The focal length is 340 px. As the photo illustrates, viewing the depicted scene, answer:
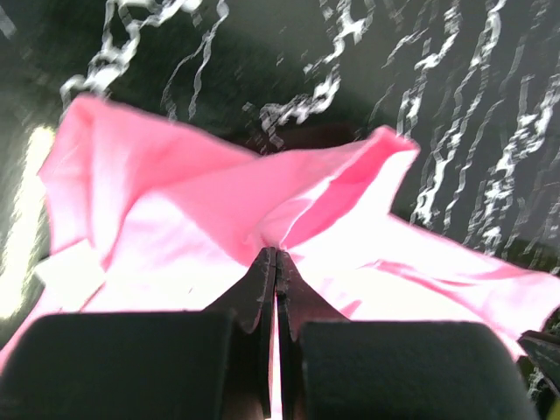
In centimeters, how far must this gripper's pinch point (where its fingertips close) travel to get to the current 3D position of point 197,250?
8.9

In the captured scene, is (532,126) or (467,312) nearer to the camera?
(532,126)

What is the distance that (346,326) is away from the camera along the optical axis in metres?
0.03

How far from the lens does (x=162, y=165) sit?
0.21 metres

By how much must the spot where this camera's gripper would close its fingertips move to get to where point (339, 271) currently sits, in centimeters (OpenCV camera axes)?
(5.2, 3.1, 14.5)

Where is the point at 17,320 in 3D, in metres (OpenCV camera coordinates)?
(-0.159, 0.065, 0.203)

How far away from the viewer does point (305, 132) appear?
0.825 feet

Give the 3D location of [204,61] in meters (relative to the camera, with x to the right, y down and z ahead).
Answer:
(-0.047, -0.092, 0.207)

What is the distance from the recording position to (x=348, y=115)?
263 mm

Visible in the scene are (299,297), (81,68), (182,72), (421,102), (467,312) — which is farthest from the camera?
(467,312)

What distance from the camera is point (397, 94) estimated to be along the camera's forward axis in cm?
27.8

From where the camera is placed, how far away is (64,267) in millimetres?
201

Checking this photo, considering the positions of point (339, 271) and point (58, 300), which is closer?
point (58, 300)

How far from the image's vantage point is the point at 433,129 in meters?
0.31

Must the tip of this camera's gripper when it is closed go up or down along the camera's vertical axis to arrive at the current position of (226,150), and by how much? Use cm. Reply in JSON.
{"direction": "up", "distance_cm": 6.0}

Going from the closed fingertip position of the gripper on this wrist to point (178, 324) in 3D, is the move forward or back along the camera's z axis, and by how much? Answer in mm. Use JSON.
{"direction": "back", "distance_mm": 115}

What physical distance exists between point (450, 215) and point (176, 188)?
0.28 meters

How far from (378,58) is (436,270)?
216mm

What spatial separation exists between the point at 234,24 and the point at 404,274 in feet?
0.85

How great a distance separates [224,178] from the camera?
0.719 ft

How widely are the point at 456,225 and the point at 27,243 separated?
0.37 metres

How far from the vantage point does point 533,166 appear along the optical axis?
1.293 feet

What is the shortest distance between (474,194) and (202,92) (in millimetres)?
300

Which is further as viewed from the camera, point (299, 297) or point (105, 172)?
point (105, 172)

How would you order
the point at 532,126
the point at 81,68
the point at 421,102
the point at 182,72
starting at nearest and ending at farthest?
the point at 81,68
the point at 182,72
the point at 421,102
the point at 532,126

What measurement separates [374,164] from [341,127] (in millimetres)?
52

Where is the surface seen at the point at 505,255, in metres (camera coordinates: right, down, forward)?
(0.281, 0.054, 0.423)
